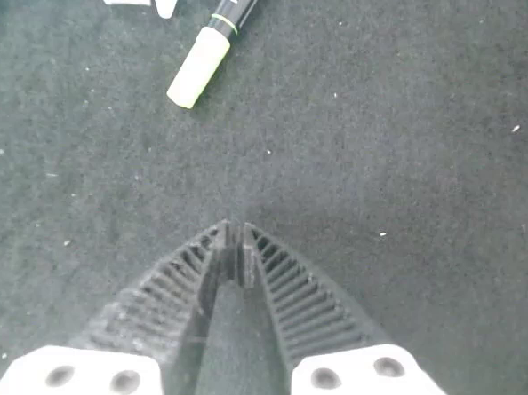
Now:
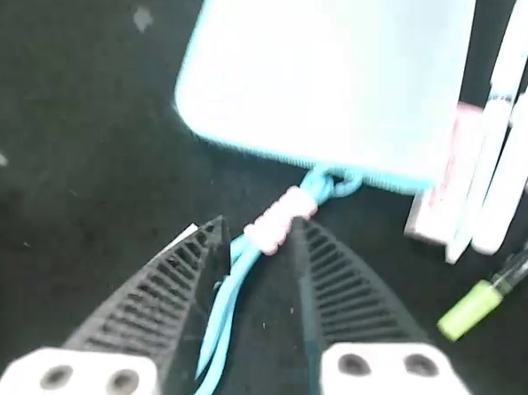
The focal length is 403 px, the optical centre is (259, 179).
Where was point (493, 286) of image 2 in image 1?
[215, 29]
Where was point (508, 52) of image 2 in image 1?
out of view
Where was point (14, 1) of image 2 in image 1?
out of view
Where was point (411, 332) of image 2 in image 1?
on the gripper
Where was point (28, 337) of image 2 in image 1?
out of view
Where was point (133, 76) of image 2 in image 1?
out of view
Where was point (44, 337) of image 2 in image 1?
out of view
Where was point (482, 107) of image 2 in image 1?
out of view
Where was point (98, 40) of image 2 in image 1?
out of view
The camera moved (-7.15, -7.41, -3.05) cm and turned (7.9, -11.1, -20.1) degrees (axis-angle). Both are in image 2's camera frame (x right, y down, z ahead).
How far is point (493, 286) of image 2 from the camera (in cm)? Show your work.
Same point in image 1: (215, 29)
Lens distortion: small
Without the rotation = (215, 29) rotated by (-7.9, 11.1, 20.1) degrees = (335, 95)
Shift in y = 95 - 286 = -191 px
Pixels from centre = 95 - 179 = -84 px
Depth = (focal length * move down - pixels from centre * move ahead) / shift = (403 * (-7.41) - (-84) * (-3.05)) / (-191) = (-2986.23 - 256.2) / (-191) = -3242.43 / (-191) = 17.0 cm
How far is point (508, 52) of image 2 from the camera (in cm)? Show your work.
Same point in image 1: out of view, so can't triangulate
Estimated depth ≈ 19.1 cm
